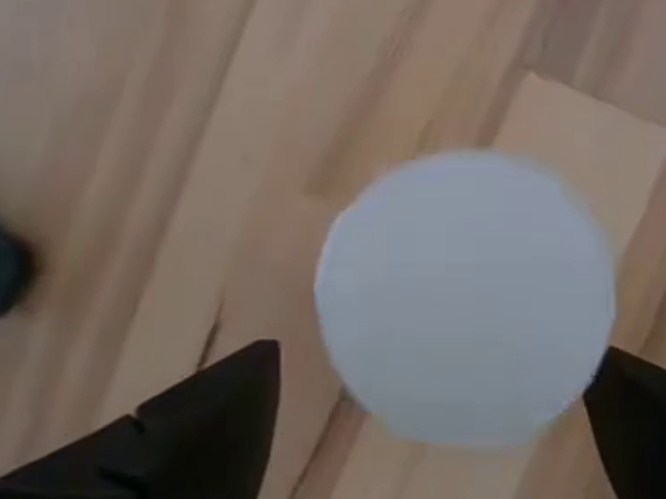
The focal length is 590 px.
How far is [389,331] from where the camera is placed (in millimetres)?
68

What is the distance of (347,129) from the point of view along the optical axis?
0.152 meters

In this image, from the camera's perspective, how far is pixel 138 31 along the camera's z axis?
0.159m

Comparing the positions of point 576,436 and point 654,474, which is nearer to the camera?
point 654,474

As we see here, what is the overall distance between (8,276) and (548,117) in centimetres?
14.6

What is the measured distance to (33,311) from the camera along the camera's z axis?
16.7 centimetres

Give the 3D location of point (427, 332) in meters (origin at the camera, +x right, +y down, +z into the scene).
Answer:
(0.011, 0.010, 0.067)

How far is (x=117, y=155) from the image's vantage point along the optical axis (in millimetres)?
161

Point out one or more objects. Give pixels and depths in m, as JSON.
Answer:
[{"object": "white-capped medicine bottle", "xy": [467, 296], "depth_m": 0.066}]

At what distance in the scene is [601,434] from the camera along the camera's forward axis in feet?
0.311

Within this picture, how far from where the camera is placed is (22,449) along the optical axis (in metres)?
0.168

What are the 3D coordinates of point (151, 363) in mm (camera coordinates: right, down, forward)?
(-48, 31, 161)

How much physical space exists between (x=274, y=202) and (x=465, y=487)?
0.274 feet

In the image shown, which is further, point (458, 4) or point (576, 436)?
point (458, 4)

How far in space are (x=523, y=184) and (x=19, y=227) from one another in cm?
14.8

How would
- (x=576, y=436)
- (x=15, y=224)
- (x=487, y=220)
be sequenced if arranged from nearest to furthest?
(x=487, y=220), (x=576, y=436), (x=15, y=224)

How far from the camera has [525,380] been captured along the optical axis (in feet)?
0.217

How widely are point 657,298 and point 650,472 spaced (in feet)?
0.237
